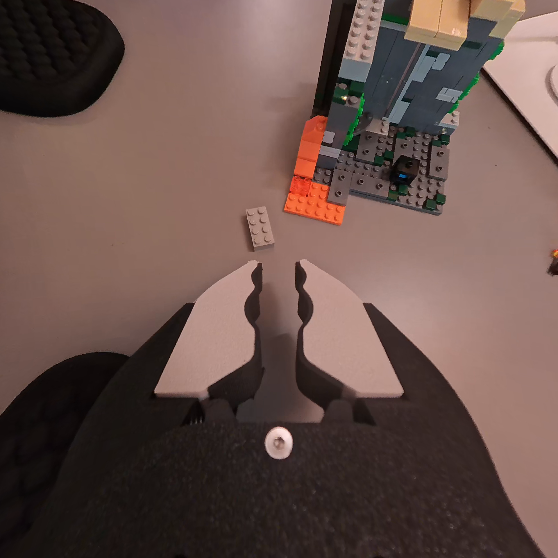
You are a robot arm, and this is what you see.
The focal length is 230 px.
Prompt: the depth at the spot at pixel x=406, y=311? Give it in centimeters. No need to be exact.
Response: Its depth is about 18 cm.

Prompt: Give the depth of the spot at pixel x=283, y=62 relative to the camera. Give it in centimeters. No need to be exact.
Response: About 24 cm.

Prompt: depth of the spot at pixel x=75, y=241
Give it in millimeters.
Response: Roughly 180 mm from the viewpoint.

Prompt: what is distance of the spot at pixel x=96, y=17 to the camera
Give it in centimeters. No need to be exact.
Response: It's roughly 22 cm from the lens.

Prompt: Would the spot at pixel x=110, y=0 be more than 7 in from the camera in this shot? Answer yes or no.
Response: yes

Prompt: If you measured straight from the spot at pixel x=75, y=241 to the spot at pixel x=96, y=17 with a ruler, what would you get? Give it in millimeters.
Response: Around 220 mm, point to point.

